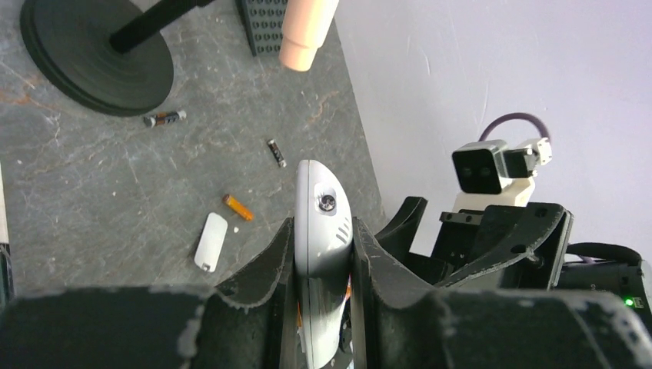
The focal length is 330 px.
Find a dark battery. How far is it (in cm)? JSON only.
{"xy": [161, 118], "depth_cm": 31.4}
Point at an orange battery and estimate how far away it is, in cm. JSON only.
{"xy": [229, 200], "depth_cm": 36.9}
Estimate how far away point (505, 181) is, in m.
0.269
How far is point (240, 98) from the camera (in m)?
0.430
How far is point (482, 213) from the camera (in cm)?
26.9
